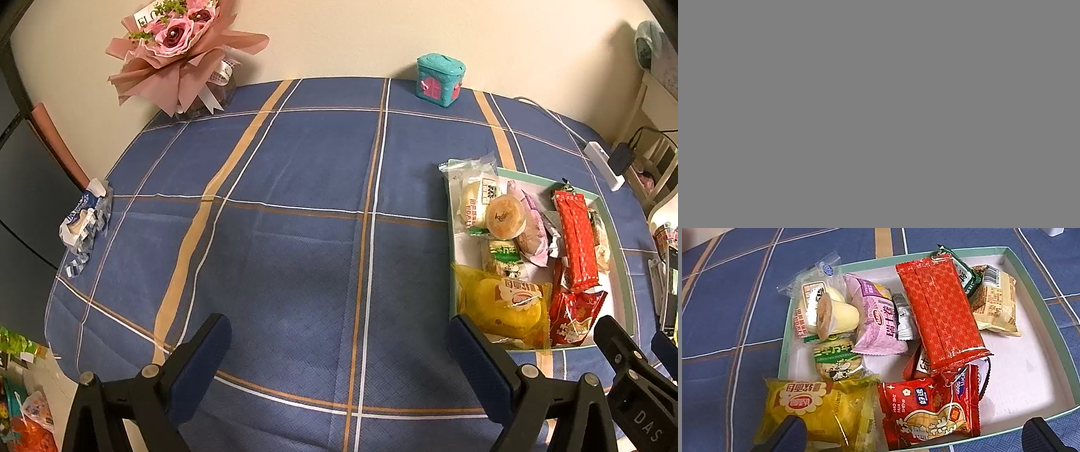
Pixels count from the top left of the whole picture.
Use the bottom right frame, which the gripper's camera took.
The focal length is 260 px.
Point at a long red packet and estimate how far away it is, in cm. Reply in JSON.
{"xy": [939, 308], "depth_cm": 24.6}
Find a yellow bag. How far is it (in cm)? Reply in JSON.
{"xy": [819, 413], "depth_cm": 18.0}
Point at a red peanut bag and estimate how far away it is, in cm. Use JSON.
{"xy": [929, 411], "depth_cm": 20.2}
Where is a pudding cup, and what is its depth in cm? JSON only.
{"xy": [836, 314], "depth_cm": 24.4}
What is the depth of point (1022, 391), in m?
0.247
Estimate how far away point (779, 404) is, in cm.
18.2
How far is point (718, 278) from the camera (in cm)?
38.9
